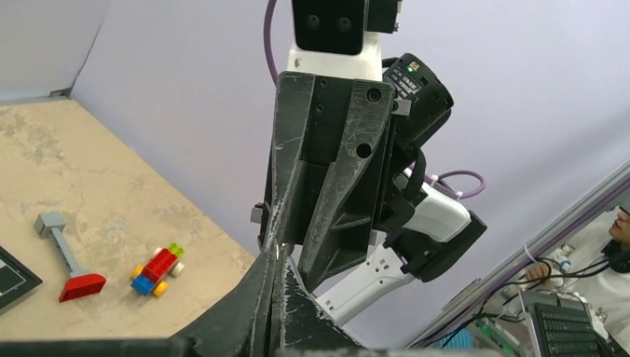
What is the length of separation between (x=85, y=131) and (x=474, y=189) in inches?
33.42

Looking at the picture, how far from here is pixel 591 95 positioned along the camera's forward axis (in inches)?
27.85

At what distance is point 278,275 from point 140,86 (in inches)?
37.48

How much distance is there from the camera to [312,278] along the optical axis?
0.605ft

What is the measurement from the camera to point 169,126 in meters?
0.94

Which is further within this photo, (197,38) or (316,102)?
(197,38)

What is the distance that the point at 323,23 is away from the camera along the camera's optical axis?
235mm

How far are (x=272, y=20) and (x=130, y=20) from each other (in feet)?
1.14

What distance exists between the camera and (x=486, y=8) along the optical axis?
722mm

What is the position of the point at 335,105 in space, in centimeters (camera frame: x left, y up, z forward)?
(-1.1, 4.1, 23.0)

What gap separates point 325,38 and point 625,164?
701 millimetres

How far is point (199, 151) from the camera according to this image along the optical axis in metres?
0.94

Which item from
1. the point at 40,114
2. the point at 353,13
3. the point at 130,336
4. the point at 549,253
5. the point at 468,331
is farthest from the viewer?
the point at 468,331

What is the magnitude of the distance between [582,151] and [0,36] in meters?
1.10

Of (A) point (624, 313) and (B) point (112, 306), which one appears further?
(A) point (624, 313)

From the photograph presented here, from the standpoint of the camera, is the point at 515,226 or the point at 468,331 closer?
the point at 515,226

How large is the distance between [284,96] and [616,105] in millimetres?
713

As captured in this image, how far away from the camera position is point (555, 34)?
70.3cm

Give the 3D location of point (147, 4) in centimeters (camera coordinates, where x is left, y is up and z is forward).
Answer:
(37.5, 38.9, 89.2)

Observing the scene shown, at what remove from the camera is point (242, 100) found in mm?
882

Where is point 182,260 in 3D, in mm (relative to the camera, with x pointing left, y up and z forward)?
(269, -166, 790)

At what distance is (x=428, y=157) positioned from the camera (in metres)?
0.80

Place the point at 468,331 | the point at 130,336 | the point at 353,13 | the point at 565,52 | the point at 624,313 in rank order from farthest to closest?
the point at 624,313 > the point at 468,331 > the point at 565,52 > the point at 130,336 > the point at 353,13
